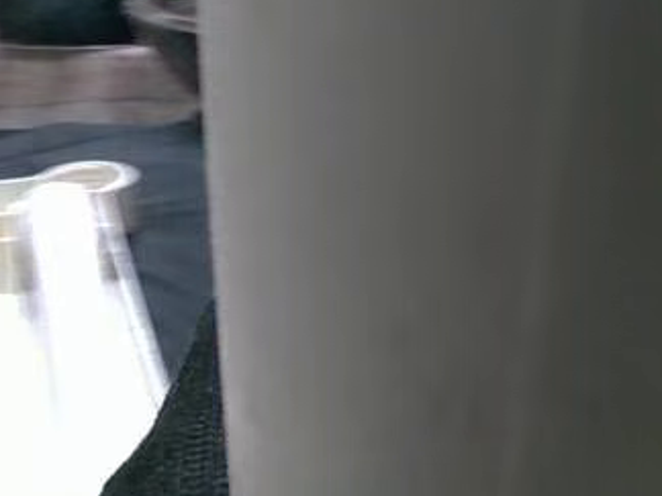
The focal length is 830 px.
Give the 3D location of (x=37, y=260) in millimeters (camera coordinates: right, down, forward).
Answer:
(-143, 6, 409)

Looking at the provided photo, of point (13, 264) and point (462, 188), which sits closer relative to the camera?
point (462, 188)

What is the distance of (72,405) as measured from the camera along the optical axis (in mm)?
325

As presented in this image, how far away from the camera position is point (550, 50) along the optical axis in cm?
4.7

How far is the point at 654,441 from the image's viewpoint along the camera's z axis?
0.053 meters

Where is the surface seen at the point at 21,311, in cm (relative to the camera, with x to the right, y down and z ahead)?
(-15.2, 3.1, 41.2)

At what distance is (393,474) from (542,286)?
17mm

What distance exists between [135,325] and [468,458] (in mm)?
328

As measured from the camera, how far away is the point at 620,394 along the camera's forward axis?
0.052 m

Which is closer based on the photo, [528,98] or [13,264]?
[528,98]

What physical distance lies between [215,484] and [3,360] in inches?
13.31

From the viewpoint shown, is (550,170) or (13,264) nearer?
(550,170)

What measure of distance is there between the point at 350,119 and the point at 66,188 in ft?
1.538

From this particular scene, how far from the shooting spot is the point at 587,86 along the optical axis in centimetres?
4.7

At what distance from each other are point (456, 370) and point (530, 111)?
0.017 metres

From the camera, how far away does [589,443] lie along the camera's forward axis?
0.176 feet

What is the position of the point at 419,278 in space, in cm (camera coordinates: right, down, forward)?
(0.6, 0.2, 5.2)

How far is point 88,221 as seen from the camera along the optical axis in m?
0.454

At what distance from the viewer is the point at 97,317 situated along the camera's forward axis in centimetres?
37.1

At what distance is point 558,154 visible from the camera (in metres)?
0.048
